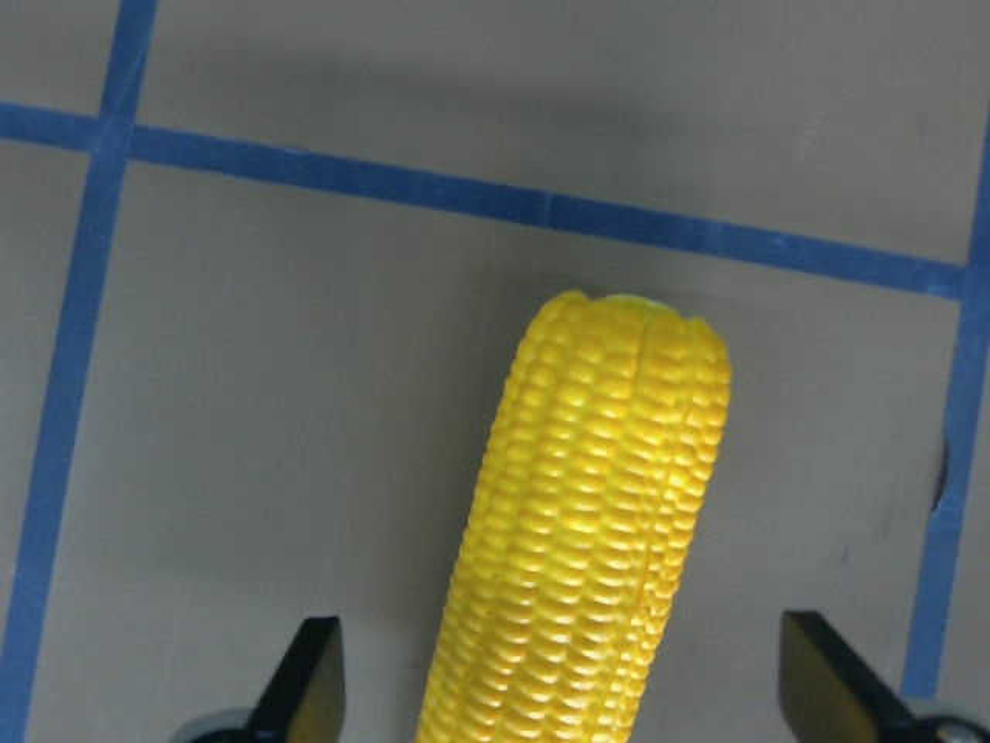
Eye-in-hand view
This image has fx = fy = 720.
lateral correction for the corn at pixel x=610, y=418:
Right.
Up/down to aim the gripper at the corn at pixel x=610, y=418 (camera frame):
Up.
